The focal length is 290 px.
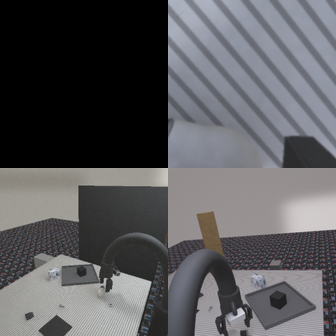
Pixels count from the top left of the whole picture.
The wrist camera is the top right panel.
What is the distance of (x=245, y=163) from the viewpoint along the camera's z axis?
0.12 meters

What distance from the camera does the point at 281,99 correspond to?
147 mm

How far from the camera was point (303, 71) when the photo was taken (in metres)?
0.14

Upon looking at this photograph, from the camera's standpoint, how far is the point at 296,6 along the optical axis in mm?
135

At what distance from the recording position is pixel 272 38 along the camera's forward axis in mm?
138

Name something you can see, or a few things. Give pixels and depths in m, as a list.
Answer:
- bulb (188, 163): 0.109 m

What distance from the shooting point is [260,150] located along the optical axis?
0.15 meters
